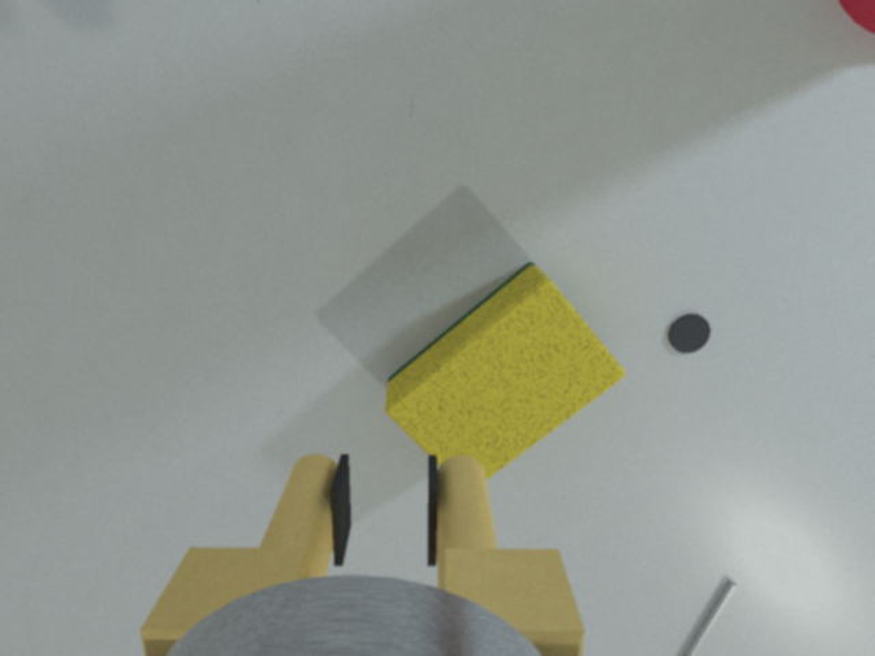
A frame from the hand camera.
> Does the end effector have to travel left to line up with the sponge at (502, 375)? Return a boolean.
False
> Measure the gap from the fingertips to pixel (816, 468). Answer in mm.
The gap is 283 millimetres.
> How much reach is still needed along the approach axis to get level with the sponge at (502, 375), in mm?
Roughly 98 millimetres.
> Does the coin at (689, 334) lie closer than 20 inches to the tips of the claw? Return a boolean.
True
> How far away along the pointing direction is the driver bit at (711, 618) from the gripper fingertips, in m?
0.135 metres ahead.
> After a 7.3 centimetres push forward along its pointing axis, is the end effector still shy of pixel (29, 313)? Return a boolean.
True
